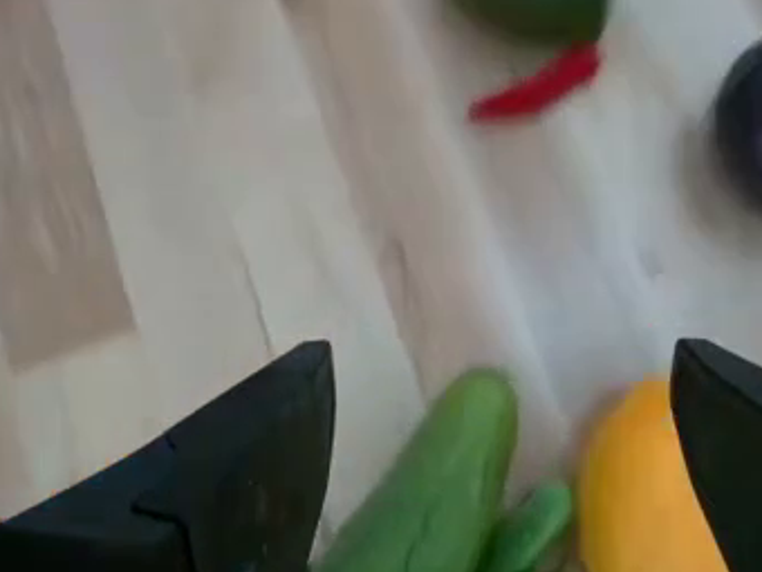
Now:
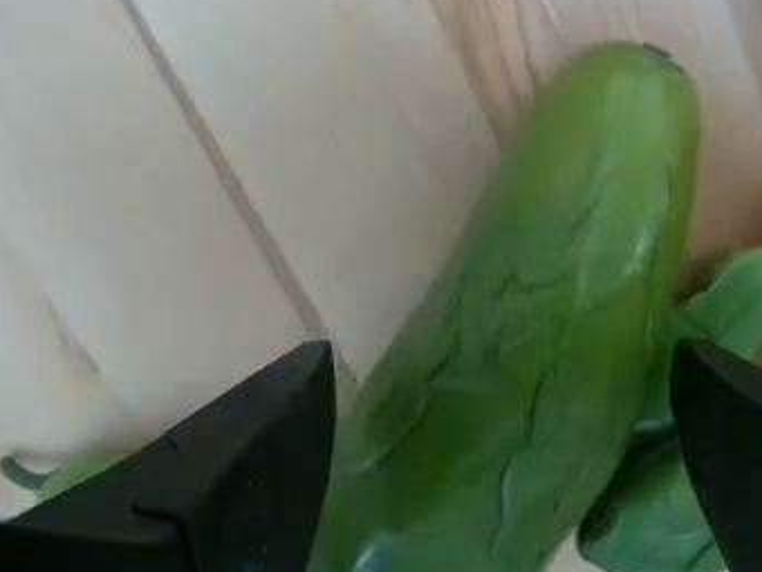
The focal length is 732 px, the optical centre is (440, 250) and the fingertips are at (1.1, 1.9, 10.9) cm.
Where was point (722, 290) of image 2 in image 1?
[537, 497]
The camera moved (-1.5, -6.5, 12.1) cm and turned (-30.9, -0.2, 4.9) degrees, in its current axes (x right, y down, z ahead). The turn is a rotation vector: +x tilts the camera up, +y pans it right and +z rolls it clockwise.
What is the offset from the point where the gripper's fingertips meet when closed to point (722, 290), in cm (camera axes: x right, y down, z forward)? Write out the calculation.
Same point in image 1: (537, 497)
Lens distortion: small
Without the rotation = (537, 497) rotated by (30.9, 0.2, -4.9) degrees = (540, 82)
Shift in y = 82 − 290 = -208 px
Pixels from centre = 82 − 250 = -168 px
Depth = (focal length × move down − pixels from centre × move ahead) / shift = (732 × (-6.5) − (-168) × 12.1) / (-208) = (-4758 − (-2032.8)) / (-208) = -2725.2 / (-208) = 13.1 cm
Right of the camera = (x − centre x) × depth / focal length = (722 − 440) × 13.1 / 732 = 5.0 cm
Down from the camera = (y − centre y) × depth / focal length = (290 − 250) × 13.1 / 732 = 0.7 cm
Offset = (right, down, depth) − fingertips = (5.0, 0.7, 13.1) − (1.1, 1.9, 10.9) = (3.9, -1.2, 2.2) cm
If I closed now, would that point be between the fingertips? no
